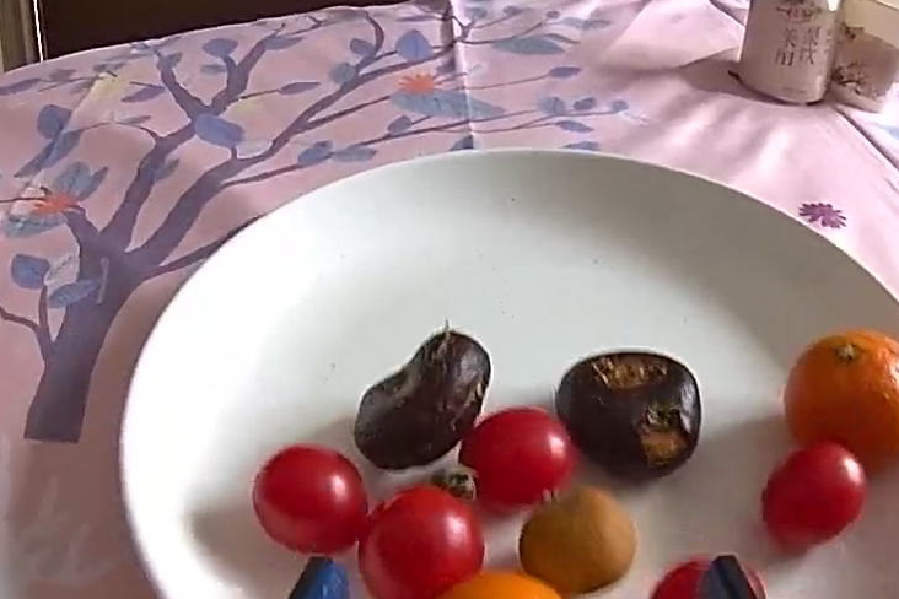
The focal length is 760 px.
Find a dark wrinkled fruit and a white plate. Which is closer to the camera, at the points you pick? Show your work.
Dark wrinkled fruit: at (419, 413), depth ≈ 20.0 cm
White plate: at (555, 257), depth ≈ 30.0 cm
Compare the depths: 20.0 < 30.0
Closer to the camera: dark wrinkled fruit
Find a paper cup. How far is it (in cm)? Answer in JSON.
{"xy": [883, 25], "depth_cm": 42.8}
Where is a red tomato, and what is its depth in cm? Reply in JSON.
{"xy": [310, 501], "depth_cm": 18.4}
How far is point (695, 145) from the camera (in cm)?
40.6
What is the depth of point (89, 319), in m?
0.27
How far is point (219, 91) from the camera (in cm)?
43.6
